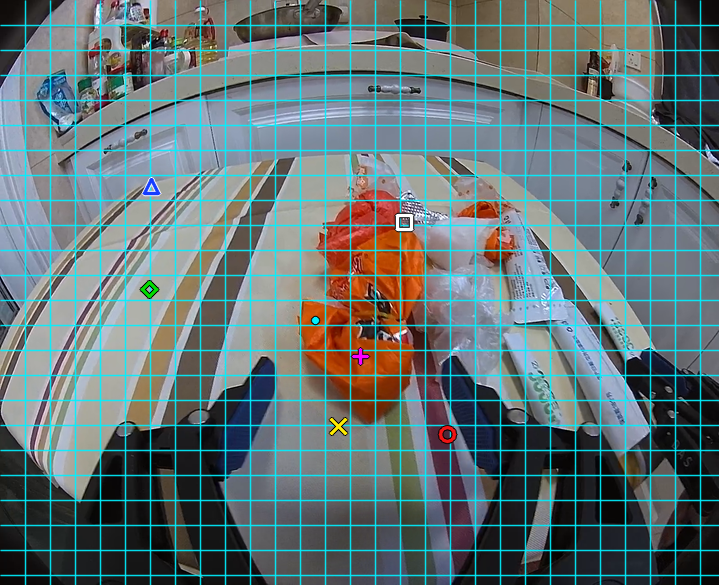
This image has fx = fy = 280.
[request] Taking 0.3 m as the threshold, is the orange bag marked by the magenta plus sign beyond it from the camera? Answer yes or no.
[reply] No
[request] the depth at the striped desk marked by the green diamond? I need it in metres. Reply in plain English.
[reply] It's 0.196 m away.
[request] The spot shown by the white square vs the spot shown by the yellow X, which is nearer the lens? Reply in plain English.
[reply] Looks like the spot shown by the yellow X.
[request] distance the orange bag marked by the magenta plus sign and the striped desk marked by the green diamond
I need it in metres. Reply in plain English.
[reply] approx 0.208 m
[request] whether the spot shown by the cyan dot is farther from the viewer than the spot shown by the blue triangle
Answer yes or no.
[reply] No
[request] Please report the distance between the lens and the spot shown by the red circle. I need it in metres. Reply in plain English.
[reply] Somewhere near 0.119 m.
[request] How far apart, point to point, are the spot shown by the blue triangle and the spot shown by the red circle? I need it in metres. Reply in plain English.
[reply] Around 0.618 m, point to point.
